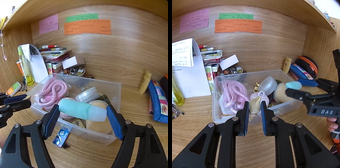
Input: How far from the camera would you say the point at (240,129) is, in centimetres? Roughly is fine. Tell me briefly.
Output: The point at (240,129) has a depth from the camera of 7 centimetres.
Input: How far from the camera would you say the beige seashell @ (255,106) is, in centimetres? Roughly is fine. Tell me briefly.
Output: The beige seashell @ (255,106) has a depth from the camera of 11 centimetres.
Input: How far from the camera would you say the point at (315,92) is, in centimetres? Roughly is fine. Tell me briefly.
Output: The point at (315,92) has a depth from the camera of 34 centimetres.
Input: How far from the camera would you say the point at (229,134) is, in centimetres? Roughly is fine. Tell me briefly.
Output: The point at (229,134) has a depth from the camera of 5 centimetres.
